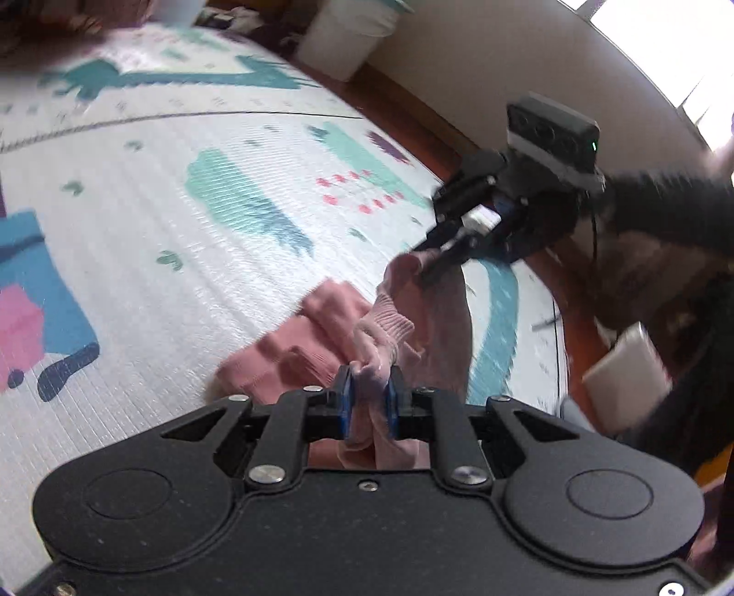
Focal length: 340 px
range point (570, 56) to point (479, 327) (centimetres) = 141.9
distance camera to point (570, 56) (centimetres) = 100.7
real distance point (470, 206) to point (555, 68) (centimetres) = 144.9
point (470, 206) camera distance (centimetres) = 24.3
